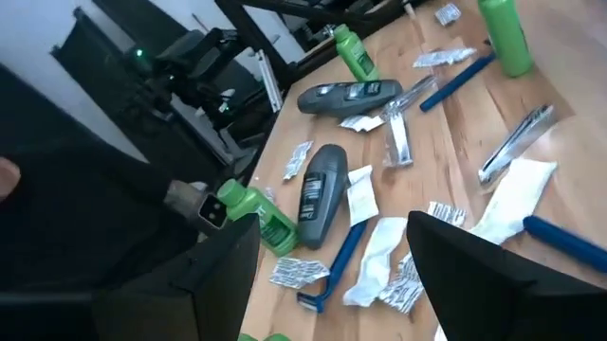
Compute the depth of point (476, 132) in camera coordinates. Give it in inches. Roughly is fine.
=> 11 inches
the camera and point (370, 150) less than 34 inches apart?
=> Yes
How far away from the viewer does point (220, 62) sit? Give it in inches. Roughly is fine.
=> 34 inches
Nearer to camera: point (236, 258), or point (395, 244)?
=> Point (236, 258)
